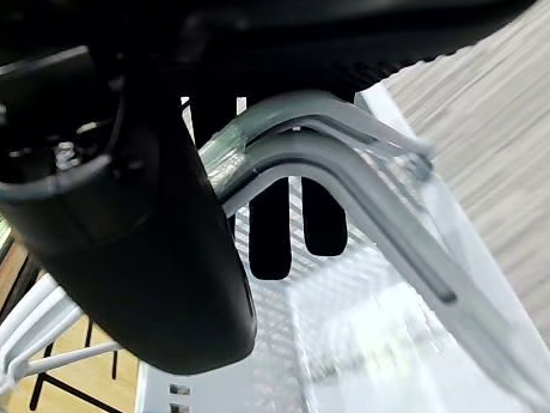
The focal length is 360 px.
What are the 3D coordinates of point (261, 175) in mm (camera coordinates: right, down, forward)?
(-3, -7, 81)

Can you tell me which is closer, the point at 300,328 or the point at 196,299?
the point at 196,299

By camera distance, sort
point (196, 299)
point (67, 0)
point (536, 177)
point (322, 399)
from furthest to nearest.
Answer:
point (536, 177) → point (322, 399) → point (196, 299) → point (67, 0)

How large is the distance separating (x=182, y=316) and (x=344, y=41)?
6.0 cm

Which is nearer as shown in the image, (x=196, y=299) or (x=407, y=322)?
(x=196, y=299)

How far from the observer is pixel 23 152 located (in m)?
0.054

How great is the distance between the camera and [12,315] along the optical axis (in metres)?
0.150

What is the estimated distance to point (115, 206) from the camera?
0.177ft

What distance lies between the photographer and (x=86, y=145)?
0.178ft

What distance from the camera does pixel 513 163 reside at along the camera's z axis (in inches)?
39.58

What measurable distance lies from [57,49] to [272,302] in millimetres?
375

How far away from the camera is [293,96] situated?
0.079 meters

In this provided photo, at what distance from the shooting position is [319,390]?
1.141 feet

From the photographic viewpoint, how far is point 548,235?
0.823m

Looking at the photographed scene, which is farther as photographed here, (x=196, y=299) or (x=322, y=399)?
(x=322, y=399)

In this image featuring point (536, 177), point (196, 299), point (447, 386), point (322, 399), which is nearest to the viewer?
point (196, 299)

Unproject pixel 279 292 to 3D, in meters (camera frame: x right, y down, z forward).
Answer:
(0.004, 0.100, 0.418)

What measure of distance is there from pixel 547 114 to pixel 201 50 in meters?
1.273

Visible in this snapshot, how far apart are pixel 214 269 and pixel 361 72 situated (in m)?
0.048

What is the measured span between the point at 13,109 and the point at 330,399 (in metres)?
0.354

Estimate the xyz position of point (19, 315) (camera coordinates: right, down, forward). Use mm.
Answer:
(-106, 45, 141)

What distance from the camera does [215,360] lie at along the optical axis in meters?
0.086

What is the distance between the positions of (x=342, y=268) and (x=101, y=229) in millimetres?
352
